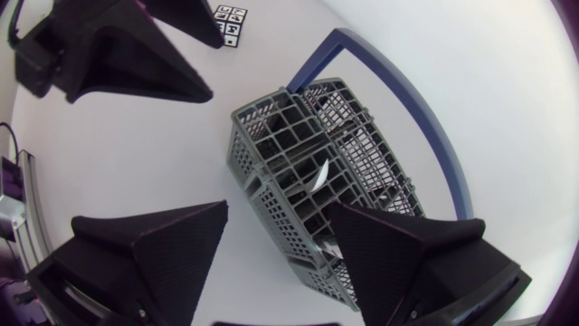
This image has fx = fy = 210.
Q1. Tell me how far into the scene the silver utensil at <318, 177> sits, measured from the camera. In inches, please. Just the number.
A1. 6.6

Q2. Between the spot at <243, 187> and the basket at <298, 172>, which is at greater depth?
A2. spot at <243, 187>

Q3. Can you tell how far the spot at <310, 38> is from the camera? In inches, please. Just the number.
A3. 17.7

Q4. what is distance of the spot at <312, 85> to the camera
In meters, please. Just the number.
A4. 0.209

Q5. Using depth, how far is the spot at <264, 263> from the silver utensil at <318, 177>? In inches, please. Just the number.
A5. 6.1

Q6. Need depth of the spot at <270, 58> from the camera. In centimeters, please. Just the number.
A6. 37.7

